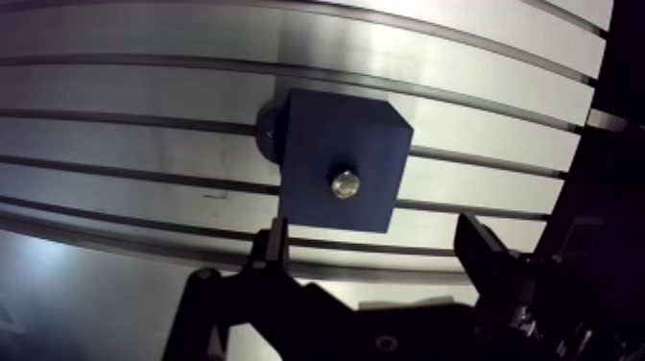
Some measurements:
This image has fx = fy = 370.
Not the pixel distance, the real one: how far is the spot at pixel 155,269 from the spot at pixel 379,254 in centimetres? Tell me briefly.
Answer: approx 21.6 cm
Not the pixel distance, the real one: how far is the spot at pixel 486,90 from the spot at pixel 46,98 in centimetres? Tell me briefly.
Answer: approx 37.7 cm
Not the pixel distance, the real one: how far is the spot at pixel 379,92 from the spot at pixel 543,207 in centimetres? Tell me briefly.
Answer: approx 21.7 cm
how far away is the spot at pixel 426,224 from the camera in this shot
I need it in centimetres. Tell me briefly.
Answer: 32.6 cm.
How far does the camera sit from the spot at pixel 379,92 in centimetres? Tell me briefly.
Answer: About 27.1 cm.
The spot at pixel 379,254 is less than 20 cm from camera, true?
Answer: no
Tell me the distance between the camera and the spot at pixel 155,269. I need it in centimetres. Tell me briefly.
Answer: Roughly 32.5 cm.
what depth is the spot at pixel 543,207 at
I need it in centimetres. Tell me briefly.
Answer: 32.3 cm or so.
